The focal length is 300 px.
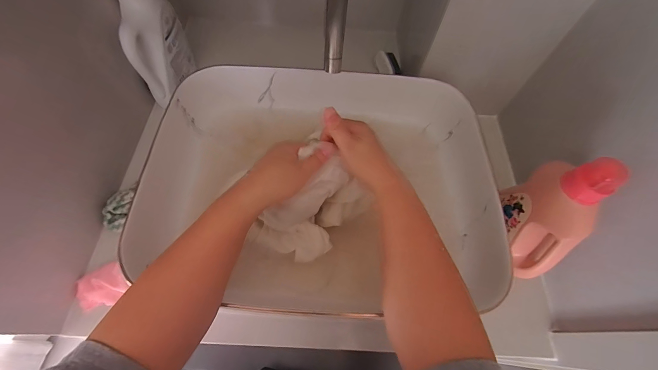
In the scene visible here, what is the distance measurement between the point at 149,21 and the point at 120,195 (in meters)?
0.298

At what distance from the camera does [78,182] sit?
0.533 m

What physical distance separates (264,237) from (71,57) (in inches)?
16.96

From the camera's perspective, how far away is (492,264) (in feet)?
1.320

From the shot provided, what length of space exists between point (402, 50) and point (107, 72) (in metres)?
0.619

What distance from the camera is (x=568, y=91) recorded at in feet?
1.571

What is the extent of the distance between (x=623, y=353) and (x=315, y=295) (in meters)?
0.403

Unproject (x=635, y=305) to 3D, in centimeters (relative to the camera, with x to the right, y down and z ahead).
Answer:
(38.5, 15.1, 37.1)

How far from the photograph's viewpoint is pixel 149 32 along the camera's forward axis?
0.506m

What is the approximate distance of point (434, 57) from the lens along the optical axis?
54.0 centimetres

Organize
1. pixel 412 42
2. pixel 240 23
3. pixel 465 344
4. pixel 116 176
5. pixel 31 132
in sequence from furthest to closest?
pixel 240 23 → pixel 412 42 → pixel 116 176 → pixel 31 132 → pixel 465 344

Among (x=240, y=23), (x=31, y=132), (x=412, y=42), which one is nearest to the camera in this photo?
(x=31, y=132)

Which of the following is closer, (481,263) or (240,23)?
(481,263)

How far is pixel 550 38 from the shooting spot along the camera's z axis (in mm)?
507

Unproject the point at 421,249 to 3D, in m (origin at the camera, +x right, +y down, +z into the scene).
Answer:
(0.096, 0.067, 0.310)

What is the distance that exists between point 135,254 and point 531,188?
1.777 ft

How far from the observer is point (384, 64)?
0.683m

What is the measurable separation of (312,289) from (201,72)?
40.6cm

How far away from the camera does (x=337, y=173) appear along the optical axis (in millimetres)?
388

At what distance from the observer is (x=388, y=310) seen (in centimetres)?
31.9

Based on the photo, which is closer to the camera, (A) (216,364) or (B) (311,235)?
(B) (311,235)

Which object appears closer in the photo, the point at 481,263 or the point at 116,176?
the point at 481,263

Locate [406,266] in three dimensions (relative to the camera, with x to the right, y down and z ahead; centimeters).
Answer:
(8.1, 8.6, 31.1)
